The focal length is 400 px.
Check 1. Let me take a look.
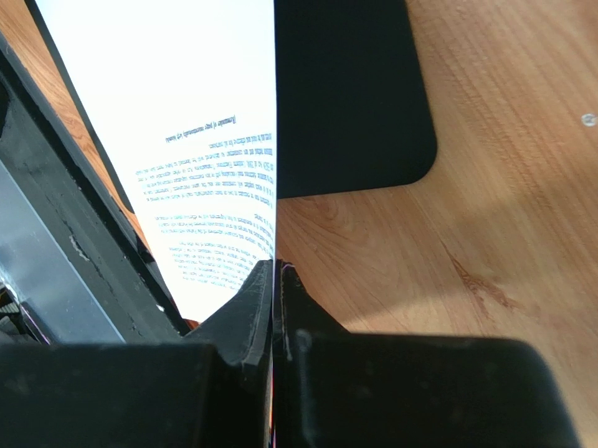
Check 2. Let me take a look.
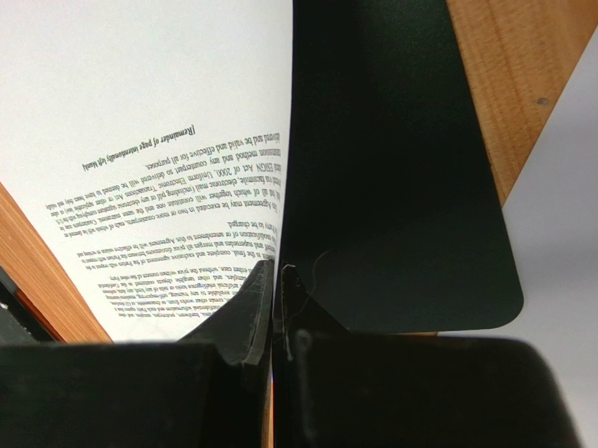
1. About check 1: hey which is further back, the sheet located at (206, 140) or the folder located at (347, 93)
the sheet
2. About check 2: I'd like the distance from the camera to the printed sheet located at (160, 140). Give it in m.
Maybe 0.15 m.
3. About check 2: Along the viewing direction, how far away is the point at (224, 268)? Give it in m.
Somewhere near 0.18 m.
